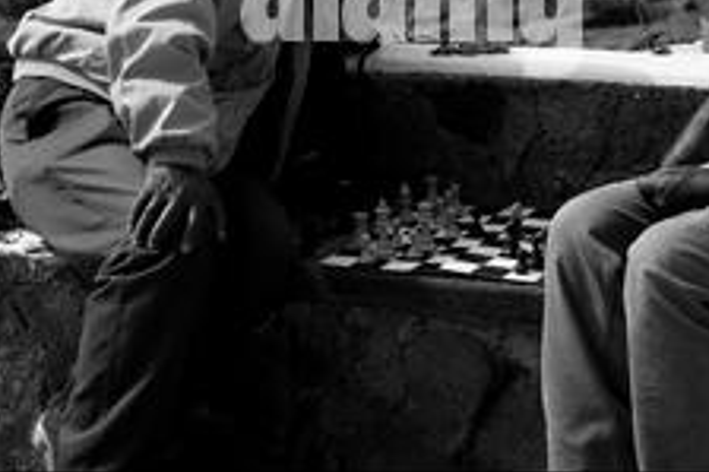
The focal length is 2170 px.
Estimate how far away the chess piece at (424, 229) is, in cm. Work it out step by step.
Endpoints: (424, 202), (421, 257)
Physical size ≈ 11.5 cm
Apparent size = sqrt((424 - 421)^2 + (257 - 202)^2) = 55 px
Distance from the camera = focal length * physical size / apparent size = 2170 * 11.5 / 55 = 453.7 cm
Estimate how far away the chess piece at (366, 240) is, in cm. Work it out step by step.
Endpoints: (357, 212), (369, 262)
Physical size ≈ 10.8 cm
Apparent size = sqrt((369 - 357)^2 + (262 - 212)^2) = 51 px
Distance from the camera = focal length * physical size / apparent size = 2170 * 10.8 / 51 = 459.5 cm
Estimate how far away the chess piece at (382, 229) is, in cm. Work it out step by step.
Endpoints: (380, 198), (385, 260)
Physical size ≈ 13.0 cm
Apparent size = sqrt((385 - 380)^2 + (260 - 198)^2) = 62 px
Distance from the camera = focal length * physical size / apparent size = 2170 * 13.0 / 62 = 455.0 cm
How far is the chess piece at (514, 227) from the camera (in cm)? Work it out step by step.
Endpoints: (516, 203), (512, 256)
Physical size ≈ 11.4 cm
Apparent size = sqrt((516 - 512)^2 + (256 - 203)^2) = 53 px
Distance from the camera = focal length * physical size / apparent size = 2170 * 11.4 / 53 = 466.8 cm
